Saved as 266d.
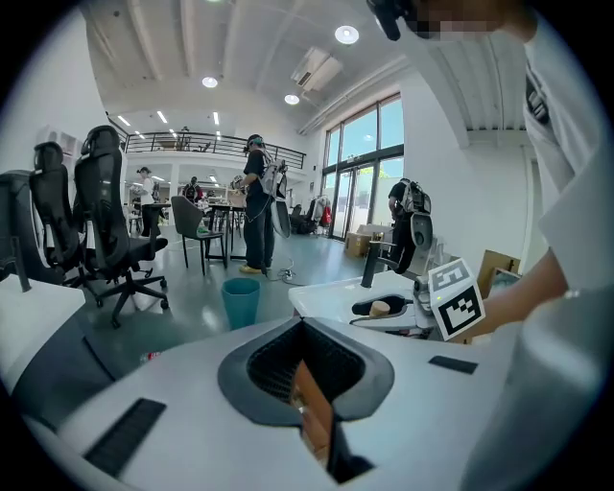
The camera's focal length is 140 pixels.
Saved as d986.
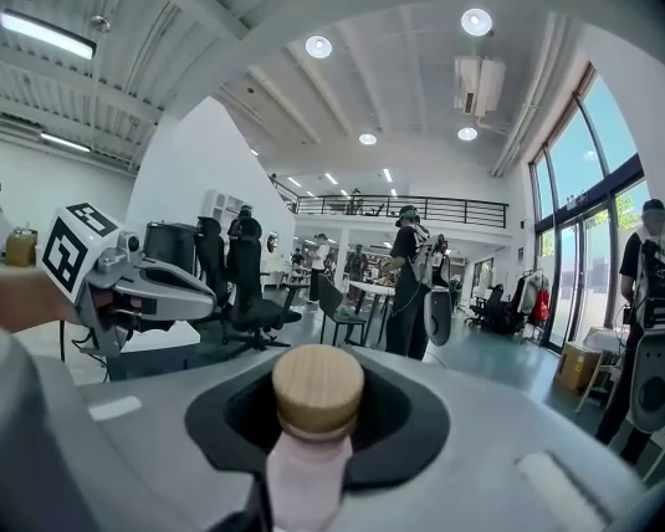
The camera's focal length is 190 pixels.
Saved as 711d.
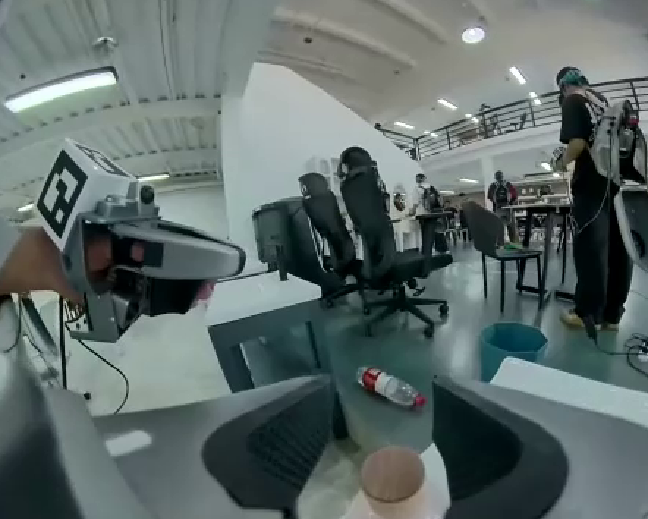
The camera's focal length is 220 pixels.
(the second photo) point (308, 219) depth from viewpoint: 6.38 m
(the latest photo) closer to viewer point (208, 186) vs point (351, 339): Point (351, 339)
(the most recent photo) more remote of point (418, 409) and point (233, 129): Point (233, 129)
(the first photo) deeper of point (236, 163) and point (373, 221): Point (236, 163)
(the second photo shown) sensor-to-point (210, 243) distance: 1.47 m
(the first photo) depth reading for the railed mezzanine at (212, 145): 4.37 m
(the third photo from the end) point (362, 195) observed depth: 3.84 m
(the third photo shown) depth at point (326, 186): 1.67 m
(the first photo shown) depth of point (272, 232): 1.70 m
